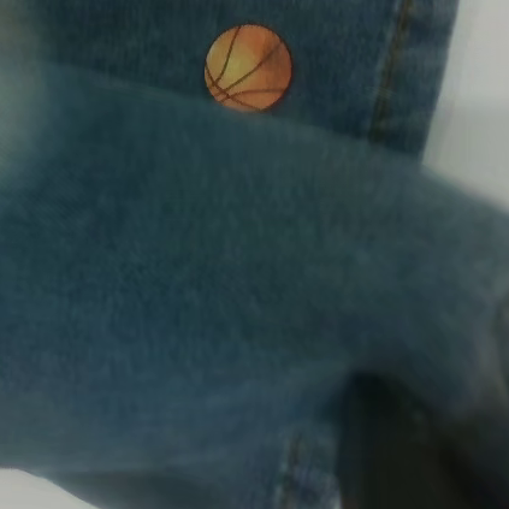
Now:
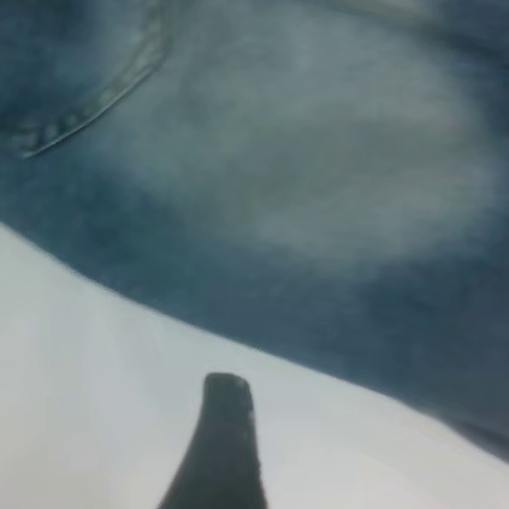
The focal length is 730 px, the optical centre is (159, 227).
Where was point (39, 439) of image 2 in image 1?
out of view
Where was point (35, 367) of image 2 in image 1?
out of view
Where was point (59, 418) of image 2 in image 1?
out of view
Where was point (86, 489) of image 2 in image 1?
out of view
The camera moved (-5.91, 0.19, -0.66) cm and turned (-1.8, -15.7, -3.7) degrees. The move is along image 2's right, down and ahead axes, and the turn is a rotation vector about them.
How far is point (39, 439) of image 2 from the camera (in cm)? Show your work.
Match in image 1: out of view, so can't triangulate
Estimated depth ~ 36.5 cm
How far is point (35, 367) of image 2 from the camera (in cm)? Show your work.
Match in image 1: out of view, so can't triangulate
Estimated depth ~ 36.3 cm
